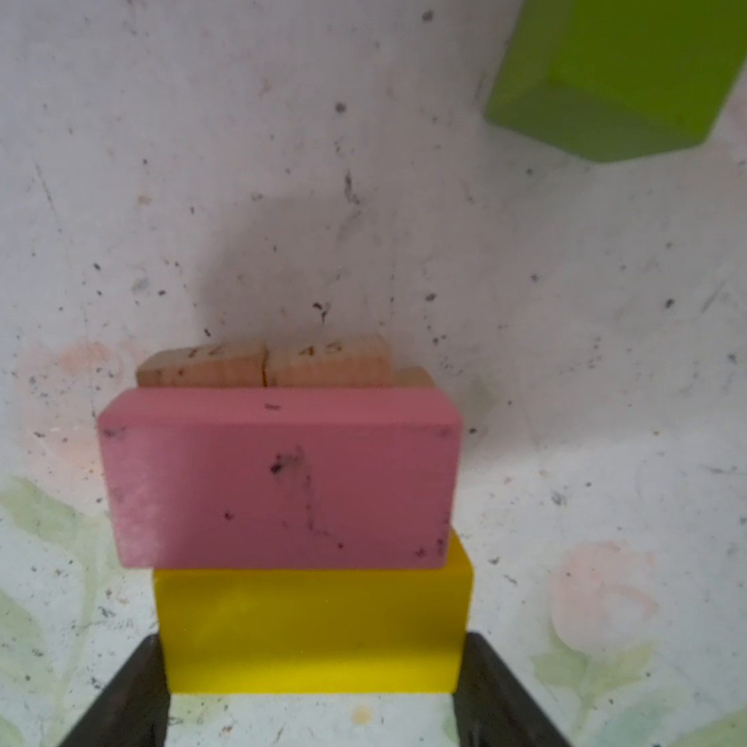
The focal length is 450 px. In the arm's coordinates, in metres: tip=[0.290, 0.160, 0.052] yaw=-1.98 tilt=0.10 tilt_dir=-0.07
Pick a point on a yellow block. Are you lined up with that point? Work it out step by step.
Yellow block: pixel (311, 637)
Where the gripper would land: (308, 660)
Offset right in the picture ≈ 0.001 m
Offset up in the picture ≈ 0.010 m
Picture right, in the arm's axes = (cos(yaw), sin(yaw)) = (cos(-1.98), sin(-1.98)) = (-0.398, -0.917)
Picture up, in the arm's axes = (-sin(yaw), cos(yaw)) = (0.917, -0.398)
Move = offset right × picture right + offset up × picture up = 0.001 × (-0.398, -0.917) + 0.010 × (0.917, -0.398) = (0.009, -0.005) m
Target = tip + move = (0.290, 0.160) + (0.009, -0.005) = (0.299, 0.155) m
Length of the move = √(0.009² + (-0.005)²) = 0.010 m
Lined up (within 0.02 m)? 0.010 < 0.02, so yes
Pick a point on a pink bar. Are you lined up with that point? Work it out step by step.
Pink bar: pixel (280, 483)
Where the gripper would land: (308, 660)
Offset right in the picture ≈ -0.005 m
Offset up in the picture ≈ 0.041 m
Picture right, in the arm's axes = (cos(yaw), sin(yaw)) = (cos(-1.98), sin(-1.98)) = (-0.398, -0.917)
Picture up, in the arm's axes = (-sin(yaw), cos(yaw)) = (0.917, -0.398)
Move = offset right × picture right + offset up × picture up = -0.005 × (-0.398, -0.917) + 0.041 × (0.917, -0.398) = (0.040, -0.012) m
Target = tip + move = (0.290, 0.160) + (0.040, -0.012) = (0.330, 0.148) m
Length of the move = √(0.040² + (-0.012)²) = 0.042 m
Lined up (within 0.02 m)? 0.042 ≥ 0.02, so no
